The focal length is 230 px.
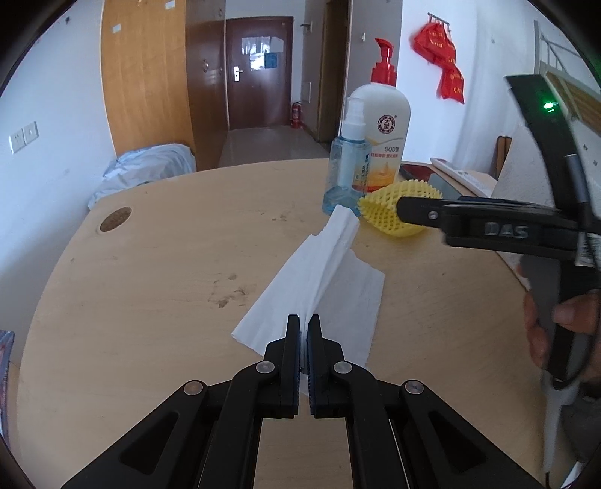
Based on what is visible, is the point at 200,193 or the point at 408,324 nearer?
the point at 408,324

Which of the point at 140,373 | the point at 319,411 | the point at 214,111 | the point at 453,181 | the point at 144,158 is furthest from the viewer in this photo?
the point at 214,111

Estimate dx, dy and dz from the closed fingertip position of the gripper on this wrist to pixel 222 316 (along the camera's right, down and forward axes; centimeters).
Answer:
(-5.8, 0.5, 2.8)

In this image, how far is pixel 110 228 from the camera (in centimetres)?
23.1

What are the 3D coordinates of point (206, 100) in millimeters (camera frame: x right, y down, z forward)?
(-793, -1334, 1452)

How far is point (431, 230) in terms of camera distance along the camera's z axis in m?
0.240

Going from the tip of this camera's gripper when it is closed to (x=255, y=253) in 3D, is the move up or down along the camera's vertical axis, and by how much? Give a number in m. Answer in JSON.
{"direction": "up", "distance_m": 0.042}

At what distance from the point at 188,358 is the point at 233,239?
122 millimetres

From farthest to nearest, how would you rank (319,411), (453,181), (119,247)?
(453,181), (119,247), (319,411)

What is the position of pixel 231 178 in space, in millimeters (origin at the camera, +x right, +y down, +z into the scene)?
(-103, -121, 311)

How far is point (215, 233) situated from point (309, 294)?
0.146 m

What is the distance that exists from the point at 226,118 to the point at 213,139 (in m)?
1.557

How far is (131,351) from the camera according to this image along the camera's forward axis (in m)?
0.129

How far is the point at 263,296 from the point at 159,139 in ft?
4.871

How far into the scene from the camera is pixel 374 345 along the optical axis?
145 millimetres

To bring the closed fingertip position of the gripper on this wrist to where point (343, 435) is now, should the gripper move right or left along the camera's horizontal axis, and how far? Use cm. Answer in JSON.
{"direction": "right", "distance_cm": 2.4}

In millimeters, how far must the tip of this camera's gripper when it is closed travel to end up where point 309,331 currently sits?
29

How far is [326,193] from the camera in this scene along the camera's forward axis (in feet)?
0.774

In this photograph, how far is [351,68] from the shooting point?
1451mm

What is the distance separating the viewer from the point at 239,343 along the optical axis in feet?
0.474

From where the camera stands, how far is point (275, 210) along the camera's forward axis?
25.3 centimetres

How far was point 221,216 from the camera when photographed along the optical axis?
24.5cm

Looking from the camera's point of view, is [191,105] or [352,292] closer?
[352,292]

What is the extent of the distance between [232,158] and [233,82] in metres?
1.673

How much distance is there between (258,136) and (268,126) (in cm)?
56.5

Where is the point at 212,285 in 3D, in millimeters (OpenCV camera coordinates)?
(-73, 19, 177)

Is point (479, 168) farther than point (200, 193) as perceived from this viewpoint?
Yes
